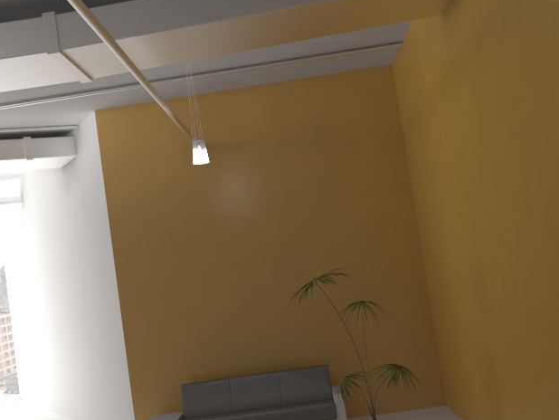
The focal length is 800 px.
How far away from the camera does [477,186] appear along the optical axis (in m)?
6.95

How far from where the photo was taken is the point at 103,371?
37.9 ft

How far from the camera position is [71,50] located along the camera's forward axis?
6.41 meters

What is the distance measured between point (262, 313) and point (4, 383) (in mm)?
9285

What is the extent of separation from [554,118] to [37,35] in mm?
3991

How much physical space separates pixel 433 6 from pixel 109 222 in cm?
548

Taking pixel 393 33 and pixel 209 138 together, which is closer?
pixel 393 33

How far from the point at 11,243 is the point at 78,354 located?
5.09m

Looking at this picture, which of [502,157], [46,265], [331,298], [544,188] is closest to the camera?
[544,188]

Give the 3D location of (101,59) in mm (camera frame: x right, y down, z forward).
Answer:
(-1516, -1284, 6793)

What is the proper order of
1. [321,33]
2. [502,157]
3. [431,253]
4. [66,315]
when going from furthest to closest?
[66,315] > [431,253] > [321,33] > [502,157]

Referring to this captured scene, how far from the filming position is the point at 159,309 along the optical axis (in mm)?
10559

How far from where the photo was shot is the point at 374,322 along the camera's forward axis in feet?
34.4

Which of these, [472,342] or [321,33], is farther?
[472,342]

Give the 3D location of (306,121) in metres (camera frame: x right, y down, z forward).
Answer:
(0.35, -1.17, 10.68)

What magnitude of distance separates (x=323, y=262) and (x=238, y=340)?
151 centimetres

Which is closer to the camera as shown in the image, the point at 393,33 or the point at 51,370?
the point at 393,33

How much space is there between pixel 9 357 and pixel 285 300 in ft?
30.9

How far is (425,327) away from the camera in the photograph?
10.5 metres

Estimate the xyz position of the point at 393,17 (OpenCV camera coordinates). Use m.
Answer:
(1.01, -1.69, 7.11)

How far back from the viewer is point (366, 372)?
34.3ft

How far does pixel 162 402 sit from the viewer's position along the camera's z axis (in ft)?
34.4

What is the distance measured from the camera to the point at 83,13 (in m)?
4.89
